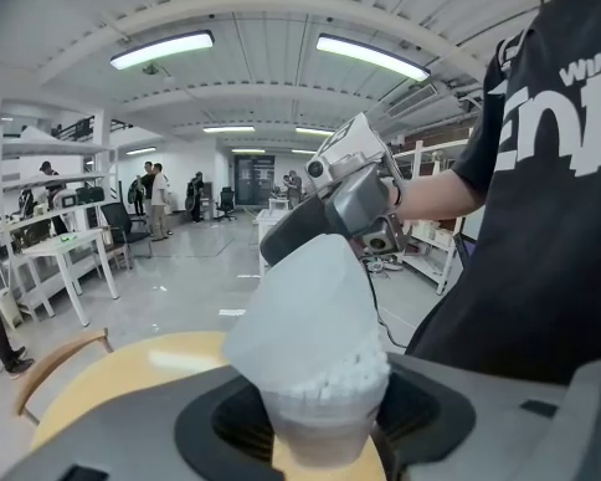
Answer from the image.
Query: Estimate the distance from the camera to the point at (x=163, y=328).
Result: That's 132 cm.
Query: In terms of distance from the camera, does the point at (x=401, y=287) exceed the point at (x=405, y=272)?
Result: No.
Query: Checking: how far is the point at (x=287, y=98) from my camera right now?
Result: Roughly 353 cm from the viewpoint.
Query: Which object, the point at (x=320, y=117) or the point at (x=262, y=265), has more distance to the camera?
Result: The point at (x=320, y=117) is further away.
